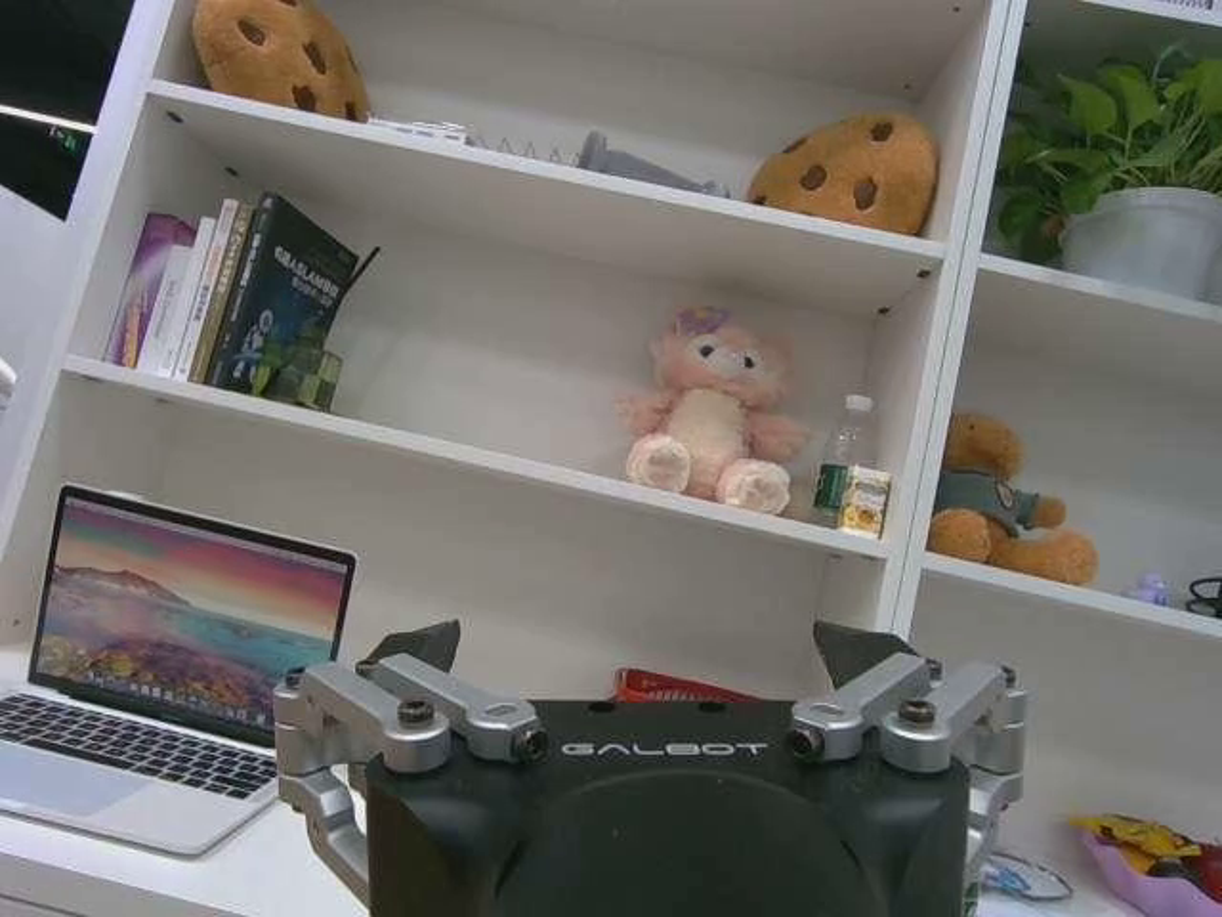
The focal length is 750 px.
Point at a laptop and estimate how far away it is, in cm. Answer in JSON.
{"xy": [163, 660], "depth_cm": 71.6}
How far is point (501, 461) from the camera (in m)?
0.826
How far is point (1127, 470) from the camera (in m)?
1.052
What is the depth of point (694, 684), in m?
1.009
